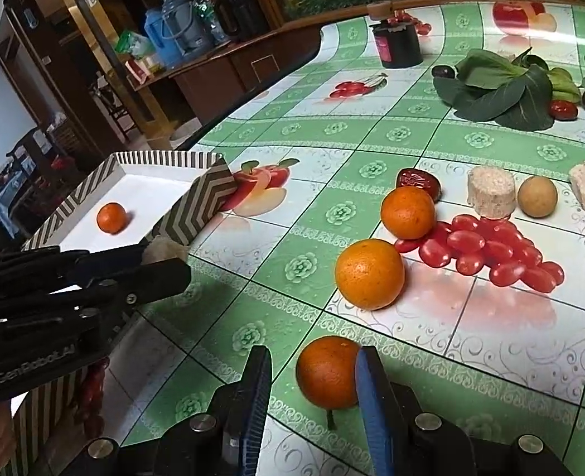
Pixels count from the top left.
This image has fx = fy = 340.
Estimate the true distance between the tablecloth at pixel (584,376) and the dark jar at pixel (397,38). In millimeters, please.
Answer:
408 mm
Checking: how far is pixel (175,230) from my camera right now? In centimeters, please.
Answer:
25.5 cm
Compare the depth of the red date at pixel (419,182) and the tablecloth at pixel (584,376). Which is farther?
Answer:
the red date
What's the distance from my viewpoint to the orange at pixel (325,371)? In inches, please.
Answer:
4.6 in
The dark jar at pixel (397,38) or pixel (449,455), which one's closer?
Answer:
pixel (449,455)
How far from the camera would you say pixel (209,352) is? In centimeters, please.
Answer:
18.4 cm
